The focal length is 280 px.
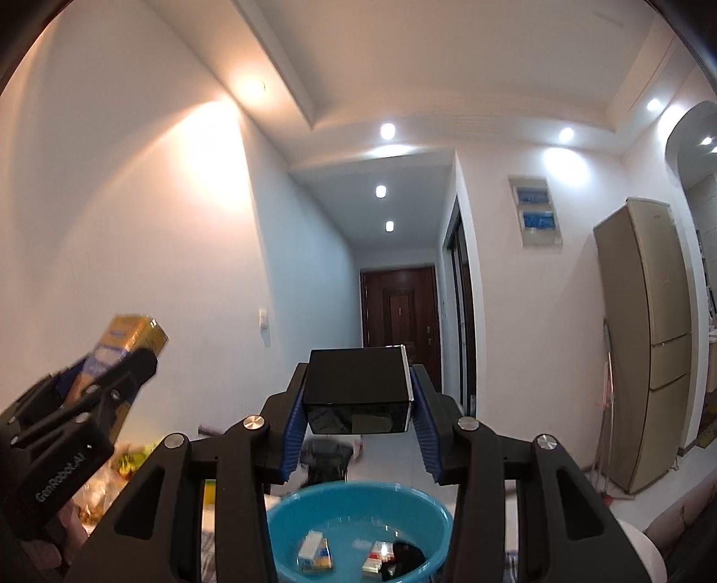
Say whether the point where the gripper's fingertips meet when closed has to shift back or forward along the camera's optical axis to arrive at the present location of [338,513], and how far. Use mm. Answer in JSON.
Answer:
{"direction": "forward", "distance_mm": 340}

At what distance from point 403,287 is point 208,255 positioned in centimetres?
344.6

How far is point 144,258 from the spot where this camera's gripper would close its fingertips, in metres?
0.935

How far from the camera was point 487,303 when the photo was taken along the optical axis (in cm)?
149.1

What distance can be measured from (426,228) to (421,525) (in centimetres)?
328.4

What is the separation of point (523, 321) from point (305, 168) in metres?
1.813

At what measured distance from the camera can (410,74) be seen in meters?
1.222

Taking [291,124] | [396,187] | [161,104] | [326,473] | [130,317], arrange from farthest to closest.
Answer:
[396,187], [291,124], [326,473], [161,104], [130,317]

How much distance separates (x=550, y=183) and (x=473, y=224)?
731 millimetres

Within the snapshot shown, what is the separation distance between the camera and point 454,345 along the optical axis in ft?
10.644

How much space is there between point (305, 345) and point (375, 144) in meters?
1.575

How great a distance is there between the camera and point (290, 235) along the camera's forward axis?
1.913 metres

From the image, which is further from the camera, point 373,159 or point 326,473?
point 373,159

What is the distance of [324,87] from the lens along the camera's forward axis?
1.329m

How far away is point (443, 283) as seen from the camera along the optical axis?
348.1 centimetres

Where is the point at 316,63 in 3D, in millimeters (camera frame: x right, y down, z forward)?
(-233, -1341, 1131)

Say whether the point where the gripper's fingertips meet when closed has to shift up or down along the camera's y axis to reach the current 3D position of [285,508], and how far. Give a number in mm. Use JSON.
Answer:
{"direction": "down", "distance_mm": 376}

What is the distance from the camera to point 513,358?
1.418 meters

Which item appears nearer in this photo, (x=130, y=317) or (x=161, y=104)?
(x=130, y=317)

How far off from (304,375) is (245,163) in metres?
1.580

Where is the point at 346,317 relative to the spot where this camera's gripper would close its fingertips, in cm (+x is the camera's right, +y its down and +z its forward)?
(-12.9, 19.0, 327.3)

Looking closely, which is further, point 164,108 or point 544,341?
point 544,341

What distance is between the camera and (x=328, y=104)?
4.885ft

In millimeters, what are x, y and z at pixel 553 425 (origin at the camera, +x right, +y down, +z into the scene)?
(1254, 806, 1288)

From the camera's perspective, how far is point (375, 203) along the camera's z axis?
8.768 feet

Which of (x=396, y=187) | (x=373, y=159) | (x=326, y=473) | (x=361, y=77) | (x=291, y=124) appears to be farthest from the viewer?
(x=396, y=187)

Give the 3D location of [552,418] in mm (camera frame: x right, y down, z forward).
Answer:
(1235, 754, 1299)
